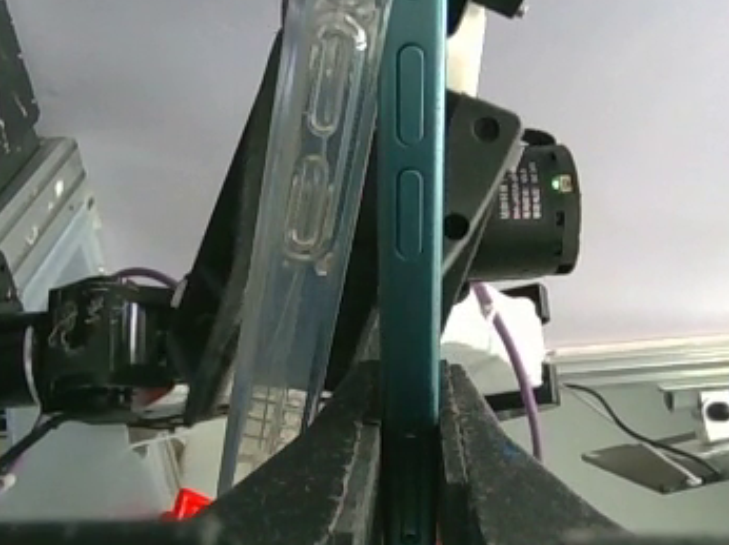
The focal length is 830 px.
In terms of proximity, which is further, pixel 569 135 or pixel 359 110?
pixel 569 135

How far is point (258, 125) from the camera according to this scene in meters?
0.233

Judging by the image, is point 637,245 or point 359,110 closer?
point 359,110

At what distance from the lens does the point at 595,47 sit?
27.78 inches

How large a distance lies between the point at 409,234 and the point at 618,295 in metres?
0.808

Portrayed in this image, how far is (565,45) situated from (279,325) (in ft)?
2.131

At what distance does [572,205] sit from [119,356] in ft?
0.992

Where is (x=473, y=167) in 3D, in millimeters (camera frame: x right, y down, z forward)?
(32, -31, 238)

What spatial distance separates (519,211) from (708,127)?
1.661 feet

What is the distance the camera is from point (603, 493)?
3093mm

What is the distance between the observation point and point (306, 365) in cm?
12.1

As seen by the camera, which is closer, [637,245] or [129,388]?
[129,388]

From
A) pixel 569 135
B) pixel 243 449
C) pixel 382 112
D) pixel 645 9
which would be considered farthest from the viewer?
pixel 569 135

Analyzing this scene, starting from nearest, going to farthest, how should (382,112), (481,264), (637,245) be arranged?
(382,112) < (481,264) < (637,245)

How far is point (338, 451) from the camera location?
0.321 ft

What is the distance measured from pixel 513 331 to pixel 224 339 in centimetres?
35.9

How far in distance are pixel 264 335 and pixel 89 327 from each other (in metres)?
0.421

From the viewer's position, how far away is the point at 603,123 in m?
0.749

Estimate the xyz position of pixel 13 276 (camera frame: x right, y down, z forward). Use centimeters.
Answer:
(-27.0, 0.3, 65.4)

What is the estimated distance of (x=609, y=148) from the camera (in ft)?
2.507

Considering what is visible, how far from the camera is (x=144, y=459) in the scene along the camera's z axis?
0.923m

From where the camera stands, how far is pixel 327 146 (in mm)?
109

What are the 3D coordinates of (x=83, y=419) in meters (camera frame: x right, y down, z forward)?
(-0.175, 0.092, 0.526)
